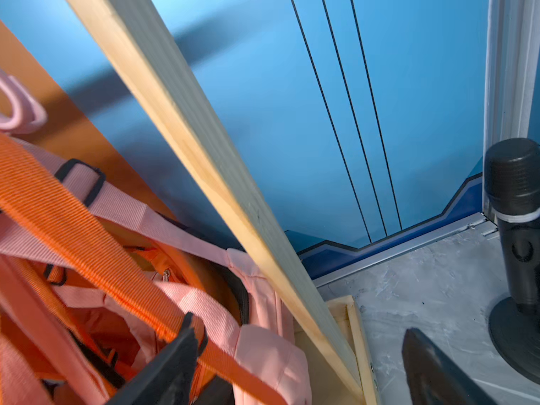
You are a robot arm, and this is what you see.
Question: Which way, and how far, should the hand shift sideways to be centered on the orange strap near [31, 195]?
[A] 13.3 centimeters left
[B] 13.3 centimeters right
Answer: A

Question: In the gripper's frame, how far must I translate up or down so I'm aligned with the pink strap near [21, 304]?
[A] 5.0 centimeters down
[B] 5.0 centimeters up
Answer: A

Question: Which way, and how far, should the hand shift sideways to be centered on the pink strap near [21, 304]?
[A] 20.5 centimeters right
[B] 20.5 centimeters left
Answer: B

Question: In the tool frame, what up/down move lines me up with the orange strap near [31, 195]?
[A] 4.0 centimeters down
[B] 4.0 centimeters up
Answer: B

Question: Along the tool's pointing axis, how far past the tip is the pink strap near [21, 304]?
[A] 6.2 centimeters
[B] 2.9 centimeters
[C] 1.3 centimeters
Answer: A

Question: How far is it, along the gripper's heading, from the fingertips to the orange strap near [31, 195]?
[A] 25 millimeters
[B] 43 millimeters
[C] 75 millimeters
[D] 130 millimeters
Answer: B

